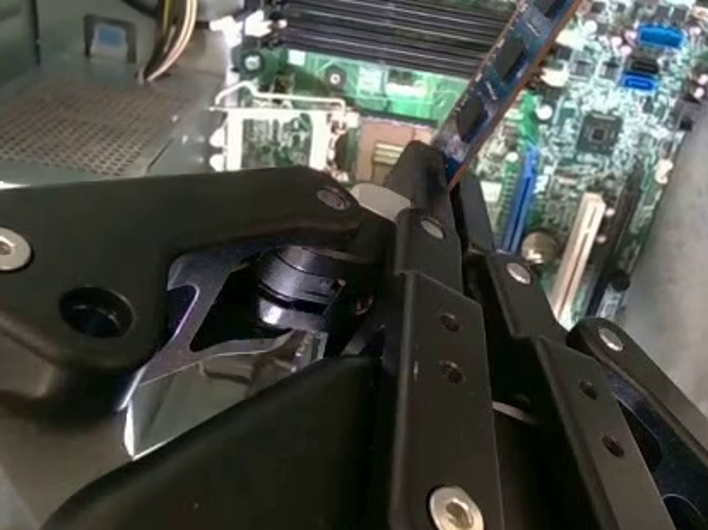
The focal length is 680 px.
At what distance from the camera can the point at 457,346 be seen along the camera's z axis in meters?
0.089

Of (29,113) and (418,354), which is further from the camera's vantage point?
(29,113)

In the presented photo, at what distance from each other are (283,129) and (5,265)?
306mm

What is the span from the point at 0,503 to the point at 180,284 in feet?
0.107

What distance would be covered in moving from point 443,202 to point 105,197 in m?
0.073

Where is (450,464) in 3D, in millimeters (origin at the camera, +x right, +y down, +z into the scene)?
(10, 20, 70)

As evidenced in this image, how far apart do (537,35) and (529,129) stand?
23.1cm

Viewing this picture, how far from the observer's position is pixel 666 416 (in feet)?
0.330

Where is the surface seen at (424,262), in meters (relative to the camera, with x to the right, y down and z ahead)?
(0.012, 0.000, 0.111)

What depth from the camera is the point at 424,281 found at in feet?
0.329

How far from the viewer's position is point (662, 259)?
37.2 cm

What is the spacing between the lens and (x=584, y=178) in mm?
371

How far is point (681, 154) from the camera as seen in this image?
0.359 m

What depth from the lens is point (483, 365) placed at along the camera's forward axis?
0.088m

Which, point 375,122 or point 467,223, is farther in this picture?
point 375,122

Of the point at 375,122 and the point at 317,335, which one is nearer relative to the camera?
the point at 317,335

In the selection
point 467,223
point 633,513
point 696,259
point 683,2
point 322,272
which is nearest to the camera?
point 633,513

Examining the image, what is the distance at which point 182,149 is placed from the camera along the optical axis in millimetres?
302

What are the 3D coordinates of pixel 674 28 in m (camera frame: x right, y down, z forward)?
(0.163, -0.120, 0.321)

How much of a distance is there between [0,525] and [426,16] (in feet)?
1.001

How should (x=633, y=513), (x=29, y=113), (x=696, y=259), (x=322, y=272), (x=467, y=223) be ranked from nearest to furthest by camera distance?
(x=633, y=513)
(x=322, y=272)
(x=467, y=223)
(x=29, y=113)
(x=696, y=259)

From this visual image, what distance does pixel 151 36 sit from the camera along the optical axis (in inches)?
13.96

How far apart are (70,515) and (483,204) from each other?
0.354 feet
